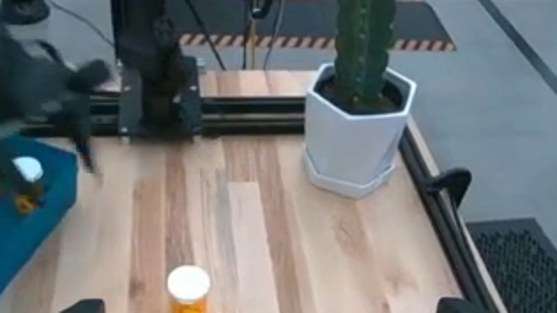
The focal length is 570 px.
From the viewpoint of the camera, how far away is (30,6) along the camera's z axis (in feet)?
8.887

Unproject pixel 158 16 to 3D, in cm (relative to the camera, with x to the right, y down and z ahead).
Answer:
(-16.0, -18.2, 75.7)

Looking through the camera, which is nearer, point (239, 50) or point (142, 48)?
point (142, 48)

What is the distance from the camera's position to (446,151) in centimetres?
248.7

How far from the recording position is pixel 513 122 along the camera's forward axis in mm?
2711

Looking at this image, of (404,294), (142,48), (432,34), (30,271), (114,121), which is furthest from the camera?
(432,34)

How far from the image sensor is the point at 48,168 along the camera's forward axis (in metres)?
0.739

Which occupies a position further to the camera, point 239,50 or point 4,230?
point 239,50

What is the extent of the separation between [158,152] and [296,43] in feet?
7.138

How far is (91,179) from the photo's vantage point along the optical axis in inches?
31.53

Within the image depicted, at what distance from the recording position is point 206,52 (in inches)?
106.91

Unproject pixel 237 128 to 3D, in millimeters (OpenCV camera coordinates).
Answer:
(-68, -43, 918)

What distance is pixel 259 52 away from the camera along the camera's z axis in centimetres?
281.6

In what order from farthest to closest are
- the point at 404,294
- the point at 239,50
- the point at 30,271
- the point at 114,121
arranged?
the point at 239,50 → the point at 114,121 → the point at 404,294 → the point at 30,271

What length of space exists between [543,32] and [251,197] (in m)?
3.111

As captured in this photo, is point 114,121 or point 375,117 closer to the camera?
point 375,117

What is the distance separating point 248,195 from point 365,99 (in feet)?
0.670

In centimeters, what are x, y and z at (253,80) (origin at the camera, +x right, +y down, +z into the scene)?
(-4.8, -13.2, 103.2)

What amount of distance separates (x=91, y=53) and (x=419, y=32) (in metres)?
1.760

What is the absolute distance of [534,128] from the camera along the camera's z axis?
269.4cm

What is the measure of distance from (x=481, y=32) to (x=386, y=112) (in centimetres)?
280.7

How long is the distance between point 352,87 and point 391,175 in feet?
0.600

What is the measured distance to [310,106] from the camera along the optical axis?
79.3 cm
